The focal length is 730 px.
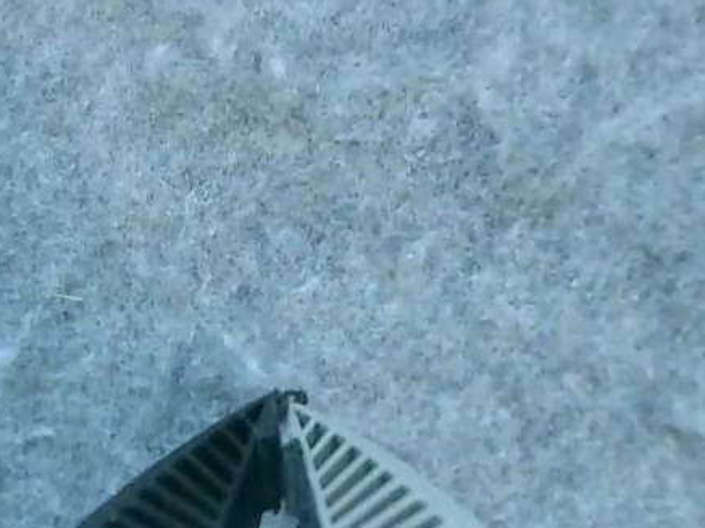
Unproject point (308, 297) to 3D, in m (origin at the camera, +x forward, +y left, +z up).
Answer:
(0.137, 0.008, -0.006)

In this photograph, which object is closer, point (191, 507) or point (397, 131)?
point (191, 507)

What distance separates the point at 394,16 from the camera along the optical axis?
5.61 inches

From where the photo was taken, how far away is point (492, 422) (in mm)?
130

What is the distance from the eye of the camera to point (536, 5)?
13.9 centimetres

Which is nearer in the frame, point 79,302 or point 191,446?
point 191,446

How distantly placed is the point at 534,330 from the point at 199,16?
0.09m

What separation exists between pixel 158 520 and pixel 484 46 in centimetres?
10.0

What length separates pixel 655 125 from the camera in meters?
0.13

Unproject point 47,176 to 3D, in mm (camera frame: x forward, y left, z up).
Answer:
(147, 62, 18)

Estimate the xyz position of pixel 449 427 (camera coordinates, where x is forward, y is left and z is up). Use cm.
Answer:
(13.1, -1.7, -2.9)

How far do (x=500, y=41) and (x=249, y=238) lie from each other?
0.194 feet

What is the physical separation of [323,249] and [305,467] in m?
0.04

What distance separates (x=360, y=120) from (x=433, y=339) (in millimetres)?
44

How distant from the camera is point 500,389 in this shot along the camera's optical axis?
131 millimetres

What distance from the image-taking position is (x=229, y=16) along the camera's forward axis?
5.77 inches

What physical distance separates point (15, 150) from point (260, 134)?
0.05 metres

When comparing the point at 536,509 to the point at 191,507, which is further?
the point at 536,509

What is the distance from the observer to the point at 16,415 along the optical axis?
0.14 meters

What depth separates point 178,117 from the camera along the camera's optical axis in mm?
145

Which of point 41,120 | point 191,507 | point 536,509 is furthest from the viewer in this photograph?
point 41,120

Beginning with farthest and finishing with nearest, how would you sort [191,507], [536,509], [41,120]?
[41,120] > [536,509] > [191,507]

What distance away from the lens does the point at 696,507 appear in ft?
0.41
